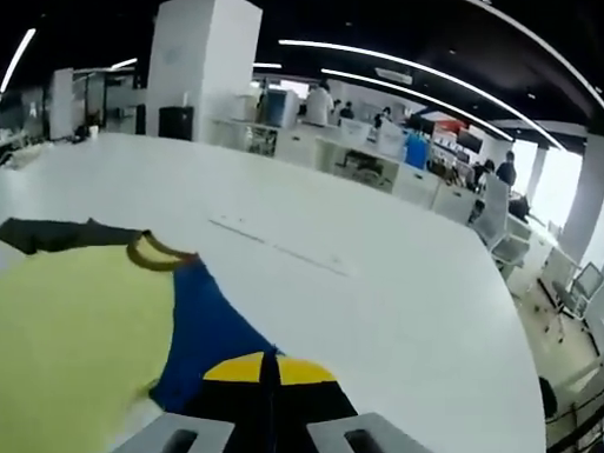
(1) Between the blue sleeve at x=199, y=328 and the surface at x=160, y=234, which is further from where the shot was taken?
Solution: the surface at x=160, y=234
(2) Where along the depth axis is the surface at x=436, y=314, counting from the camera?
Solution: 0.35 m
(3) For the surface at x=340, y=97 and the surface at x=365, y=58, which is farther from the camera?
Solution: the surface at x=340, y=97
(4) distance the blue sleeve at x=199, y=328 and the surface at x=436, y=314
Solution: 0.36 m
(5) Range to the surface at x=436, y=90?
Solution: 4.83 m
